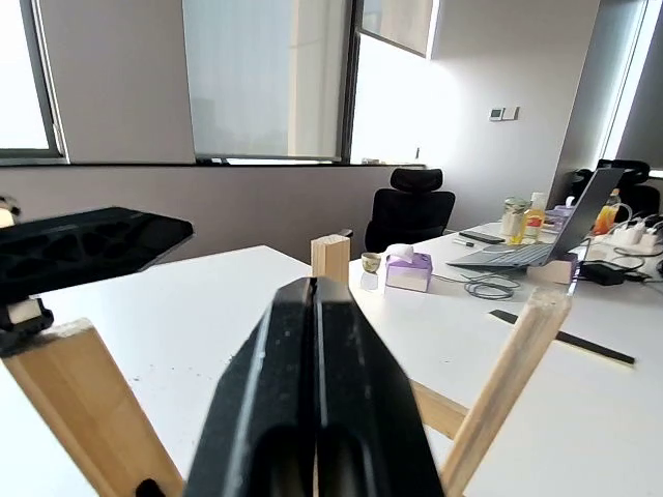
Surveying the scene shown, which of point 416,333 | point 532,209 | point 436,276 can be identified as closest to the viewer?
point 416,333

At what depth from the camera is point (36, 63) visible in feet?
3.282

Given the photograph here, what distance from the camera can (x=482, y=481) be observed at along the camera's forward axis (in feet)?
0.953

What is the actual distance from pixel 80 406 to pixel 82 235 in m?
0.091

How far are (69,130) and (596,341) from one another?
151.0cm

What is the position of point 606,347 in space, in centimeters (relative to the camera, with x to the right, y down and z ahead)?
(44.0, 12.6, 48.6)

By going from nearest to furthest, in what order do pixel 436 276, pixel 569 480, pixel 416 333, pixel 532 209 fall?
pixel 569 480
pixel 416 333
pixel 436 276
pixel 532 209

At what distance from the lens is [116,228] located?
111mm

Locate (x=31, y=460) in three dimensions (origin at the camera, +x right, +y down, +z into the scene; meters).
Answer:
(-0.282, 0.188, 0.296)

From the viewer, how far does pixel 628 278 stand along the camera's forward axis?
73.2 cm

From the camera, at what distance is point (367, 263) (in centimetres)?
73.0

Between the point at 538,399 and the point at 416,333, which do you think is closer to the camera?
the point at 538,399

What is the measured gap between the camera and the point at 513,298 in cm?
63.0

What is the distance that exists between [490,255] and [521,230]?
0.921 ft

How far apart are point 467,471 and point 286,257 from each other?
0.683 m

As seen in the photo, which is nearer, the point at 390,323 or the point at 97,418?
the point at 97,418

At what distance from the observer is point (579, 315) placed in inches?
22.62

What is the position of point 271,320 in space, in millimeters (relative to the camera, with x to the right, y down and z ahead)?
(-12, 13, 73)

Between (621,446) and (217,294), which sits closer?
(621,446)

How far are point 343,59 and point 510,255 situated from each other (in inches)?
62.95

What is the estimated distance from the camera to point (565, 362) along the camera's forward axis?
449 millimetres

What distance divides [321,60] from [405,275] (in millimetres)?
1603

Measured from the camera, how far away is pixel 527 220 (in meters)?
1.019
